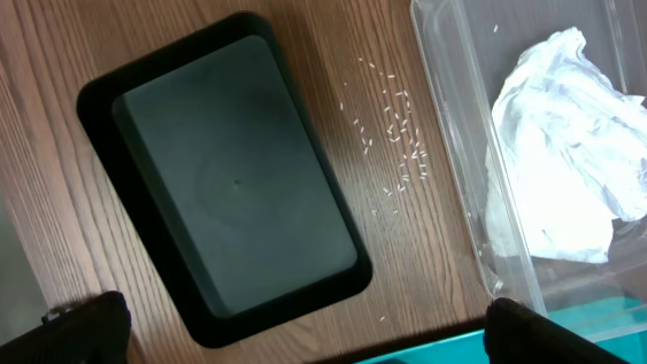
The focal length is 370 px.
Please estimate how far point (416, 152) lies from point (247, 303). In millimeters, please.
~233 mm.
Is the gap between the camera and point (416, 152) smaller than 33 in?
Yes.
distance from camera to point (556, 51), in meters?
~0.334 m.
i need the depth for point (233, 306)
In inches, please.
~15.4 in.
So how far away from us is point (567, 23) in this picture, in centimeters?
~34.9 cm.
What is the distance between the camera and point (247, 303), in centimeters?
~39.0 cm.
